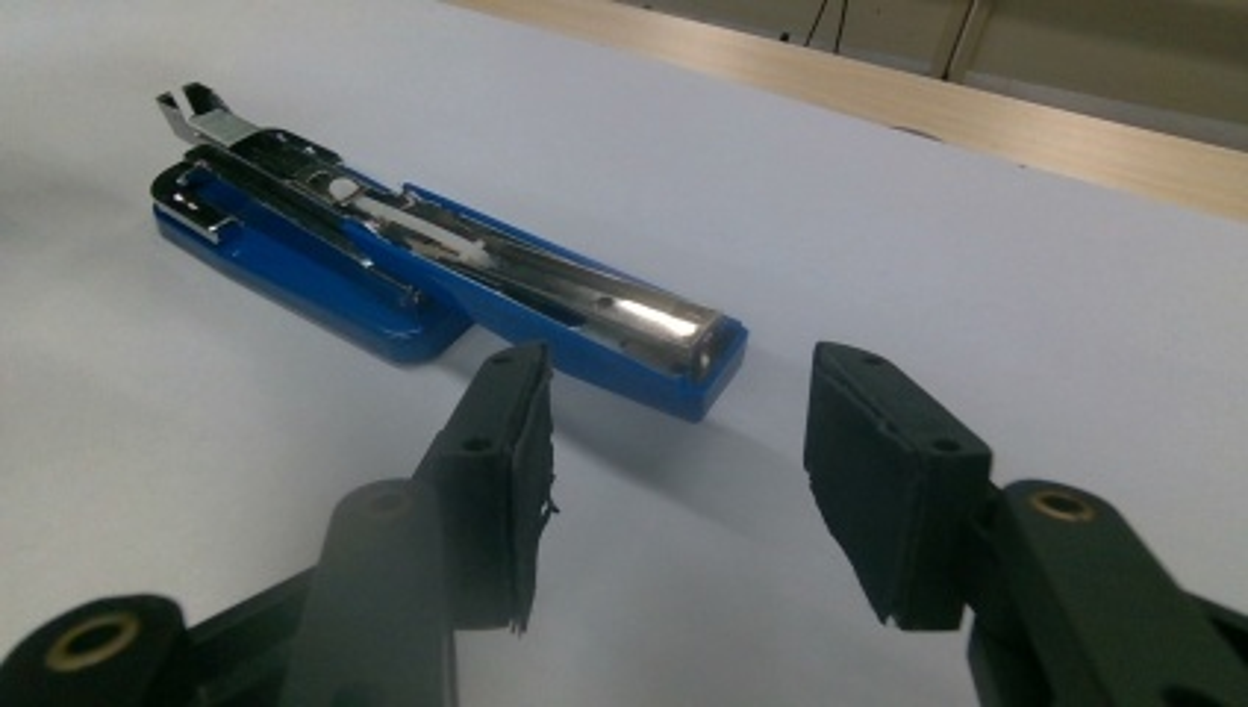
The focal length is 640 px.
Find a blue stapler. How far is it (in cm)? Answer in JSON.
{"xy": [387, 260], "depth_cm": 17.8}
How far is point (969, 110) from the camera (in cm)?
31.5
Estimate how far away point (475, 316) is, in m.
0.167
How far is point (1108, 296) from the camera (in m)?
0.199
